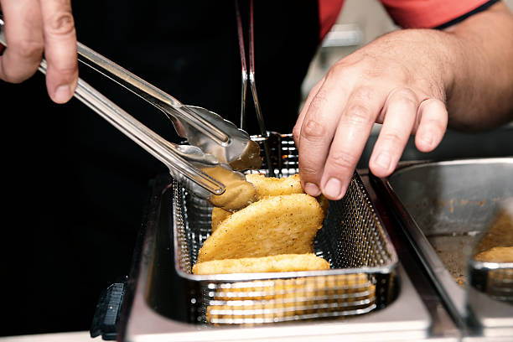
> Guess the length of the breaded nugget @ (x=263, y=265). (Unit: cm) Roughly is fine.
11
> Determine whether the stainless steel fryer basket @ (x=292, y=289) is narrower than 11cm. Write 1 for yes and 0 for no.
0
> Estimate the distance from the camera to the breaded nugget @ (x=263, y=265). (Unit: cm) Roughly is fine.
58
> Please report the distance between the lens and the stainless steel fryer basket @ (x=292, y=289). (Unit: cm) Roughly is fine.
54
